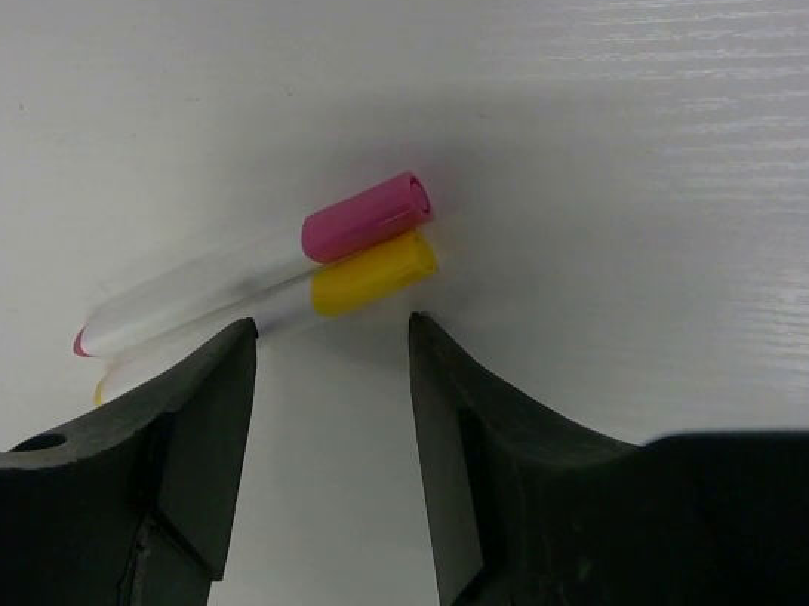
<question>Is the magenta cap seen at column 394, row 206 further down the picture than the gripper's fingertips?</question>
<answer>no</answer>
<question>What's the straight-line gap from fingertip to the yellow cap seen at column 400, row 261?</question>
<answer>1.2 inches</answer>
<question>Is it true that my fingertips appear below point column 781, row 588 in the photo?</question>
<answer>no</answer>
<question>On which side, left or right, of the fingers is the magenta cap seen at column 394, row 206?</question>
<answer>right</answer>
